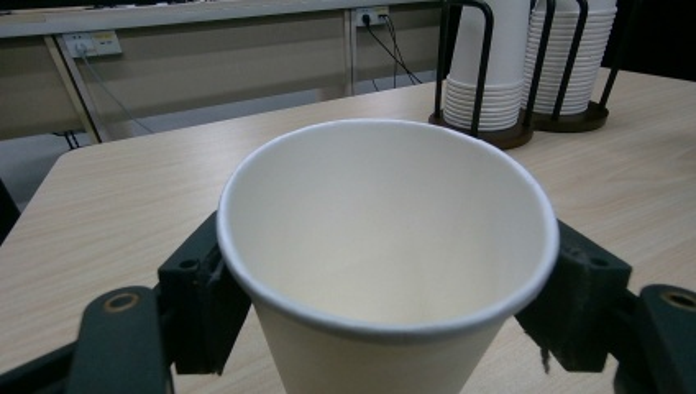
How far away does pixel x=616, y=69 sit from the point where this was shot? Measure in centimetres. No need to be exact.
37 centimetres.

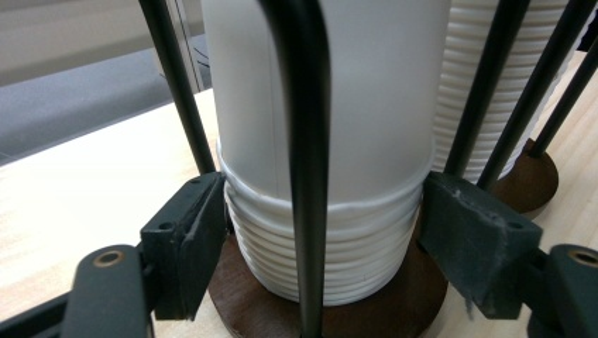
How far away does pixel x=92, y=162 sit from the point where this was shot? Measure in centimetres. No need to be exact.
21 centimetres.

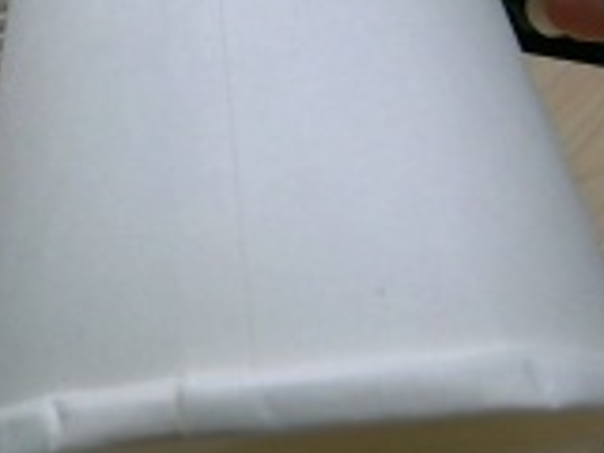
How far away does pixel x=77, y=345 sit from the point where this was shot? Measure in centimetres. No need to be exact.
7 centimetres.

